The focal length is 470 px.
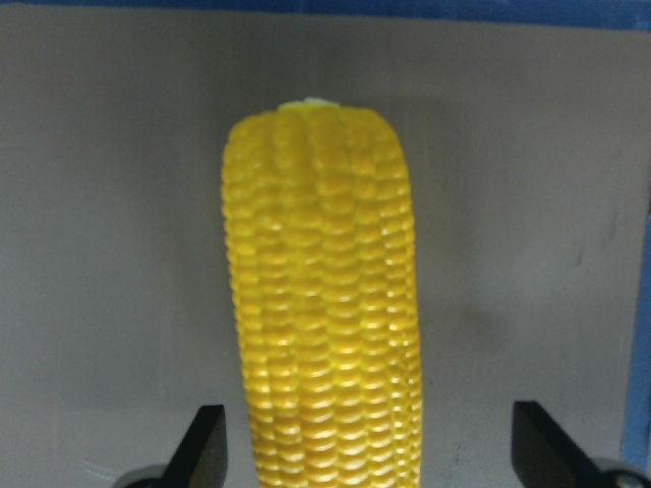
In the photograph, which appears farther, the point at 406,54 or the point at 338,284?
the point at 406,54

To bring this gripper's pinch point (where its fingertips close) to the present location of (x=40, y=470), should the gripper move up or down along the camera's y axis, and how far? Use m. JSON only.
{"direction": "down", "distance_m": 0.020}

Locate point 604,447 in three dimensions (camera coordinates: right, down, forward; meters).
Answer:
(0.096, 0.072, 0.164)

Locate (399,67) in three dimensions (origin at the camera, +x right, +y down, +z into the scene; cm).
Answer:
(2.2, -5.6, 15.0)

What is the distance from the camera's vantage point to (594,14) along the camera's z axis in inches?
5.89

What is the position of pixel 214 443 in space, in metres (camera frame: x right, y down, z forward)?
(-0.032, 0.056, 0.131)

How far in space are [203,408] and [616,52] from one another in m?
0.172

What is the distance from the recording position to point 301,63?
15.0cm

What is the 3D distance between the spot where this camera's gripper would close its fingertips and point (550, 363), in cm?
6.6

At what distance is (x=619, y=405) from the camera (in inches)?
6.39

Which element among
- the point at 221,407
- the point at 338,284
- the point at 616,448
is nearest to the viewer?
the point at 338,284

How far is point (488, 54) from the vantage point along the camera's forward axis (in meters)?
0.150

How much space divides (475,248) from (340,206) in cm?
6.8

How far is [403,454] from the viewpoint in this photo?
0.395 ft

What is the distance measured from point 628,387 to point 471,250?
0.242 ft

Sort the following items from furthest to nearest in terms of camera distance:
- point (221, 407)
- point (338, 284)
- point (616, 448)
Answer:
point (616, 448)
point (221, 407)
point (338, 284)

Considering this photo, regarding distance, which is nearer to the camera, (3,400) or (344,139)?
(344,139)

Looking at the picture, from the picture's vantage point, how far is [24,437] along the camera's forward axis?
160 mm

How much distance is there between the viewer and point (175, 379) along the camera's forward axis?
0.521 feet

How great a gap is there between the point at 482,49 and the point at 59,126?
13.8 centimetres

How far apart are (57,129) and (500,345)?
16.2 centimetres

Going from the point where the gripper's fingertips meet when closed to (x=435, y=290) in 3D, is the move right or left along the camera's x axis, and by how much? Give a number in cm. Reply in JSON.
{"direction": "right", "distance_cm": 2.4}

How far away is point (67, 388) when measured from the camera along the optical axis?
159mm

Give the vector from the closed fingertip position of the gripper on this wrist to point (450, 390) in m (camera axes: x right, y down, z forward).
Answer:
(0.029, -0.008, 0.000)

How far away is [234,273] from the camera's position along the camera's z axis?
0.119 m
